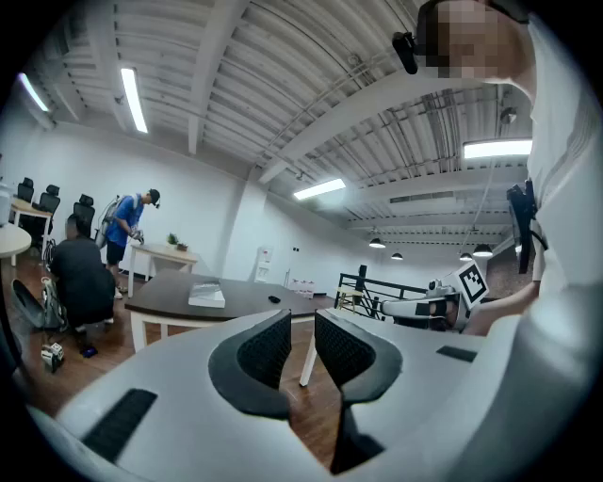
Tell me the distance from the viewpoint to the book at [205, 296]. I need it in m.
about 0.63 metres
Which of the spot at pixel [297, 164] and the spot at pixel [396, 215] is at the front, depth-wise?
the spot at pixel [297, 164]
Depth-wise, the spot at pixel [176, 210] or the spot at pixel [361, 209]: which comes first?
the spot at pixel [176, 210]
Compared with the spot at pixel [395, 145], is the spot at pixel [346, 176] farther from the camera?
yes
Tell me the distance from the camera to the spot at pixel [237, 168]. I need it in m.
about 2.89 metres
